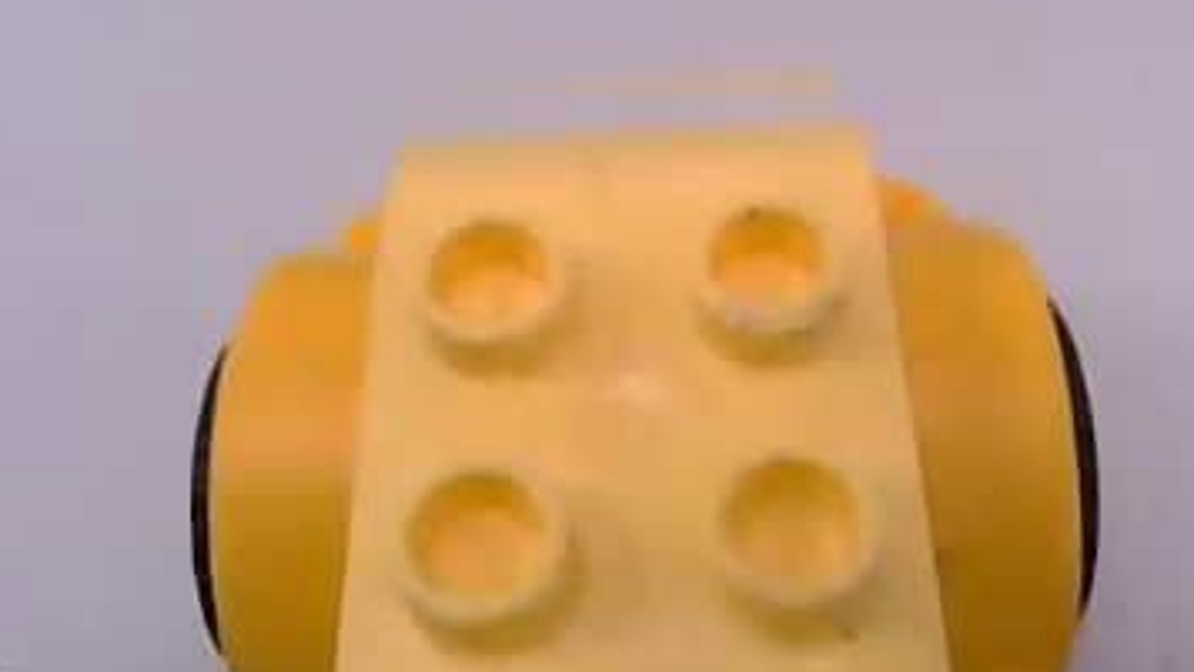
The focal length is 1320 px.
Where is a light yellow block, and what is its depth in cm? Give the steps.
Location: (617, 322)
Endpoints: (363, 433), (908, 408)
Span in pixels = √((908 - 363)² + (433 - 408)²) = 546 px
Physical span ≈ 3.1 cm
Depth = focal length · physical span / span in pixels = 1320 · 3.1 / 546 = 7.5 cm
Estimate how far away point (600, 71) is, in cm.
14.2
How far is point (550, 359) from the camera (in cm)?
7.7
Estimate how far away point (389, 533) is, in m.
0.07
